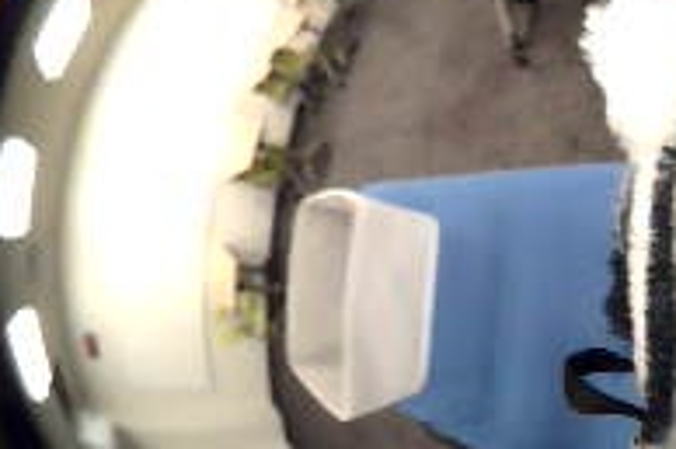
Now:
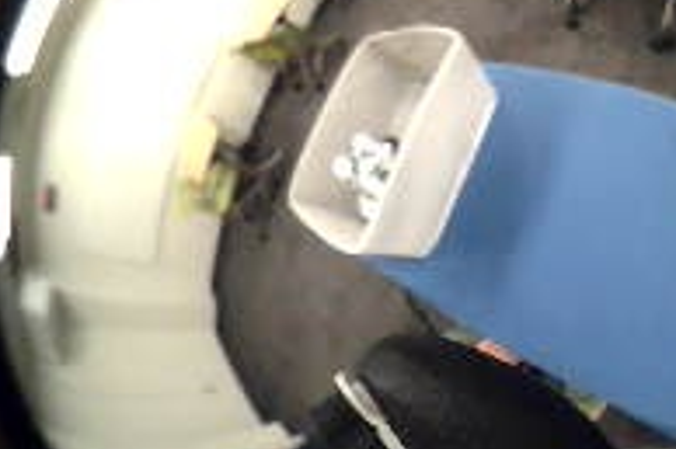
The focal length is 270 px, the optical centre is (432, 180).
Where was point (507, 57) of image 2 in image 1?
[472, 121]
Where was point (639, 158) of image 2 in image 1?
[585, 257]
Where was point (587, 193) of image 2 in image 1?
[535, 311]
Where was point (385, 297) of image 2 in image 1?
hidden
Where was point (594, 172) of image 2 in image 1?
[538, 286]
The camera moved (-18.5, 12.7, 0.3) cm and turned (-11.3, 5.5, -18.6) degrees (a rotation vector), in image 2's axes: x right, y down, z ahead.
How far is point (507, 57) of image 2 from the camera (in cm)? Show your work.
In image 1: (472, 121)
Lens distortion: too large to triangulate
Depth ≈ 127.2 cm
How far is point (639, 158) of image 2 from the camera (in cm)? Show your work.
In image 1: (585, 257)
Lens distortion: too large to triangulate
Depth ≈ 36.0 cm
